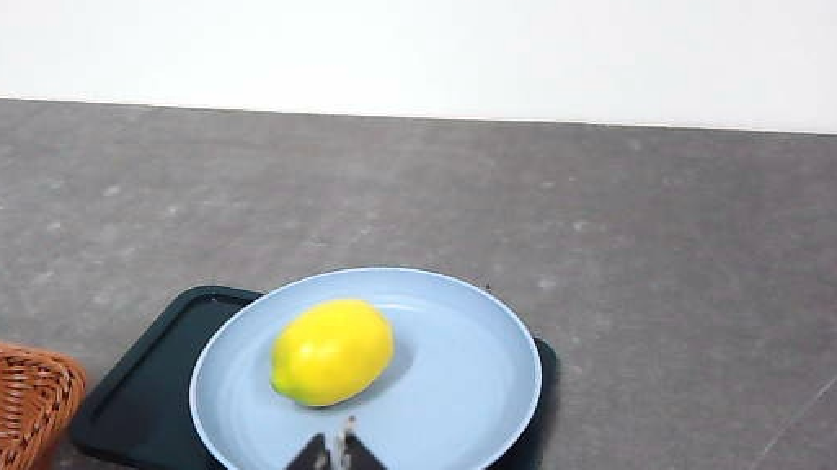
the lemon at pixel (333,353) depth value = 0.398 m
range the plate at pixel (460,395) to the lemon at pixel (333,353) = 0.081 m
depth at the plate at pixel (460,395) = 0.423 m
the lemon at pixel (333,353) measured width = 0.070 m
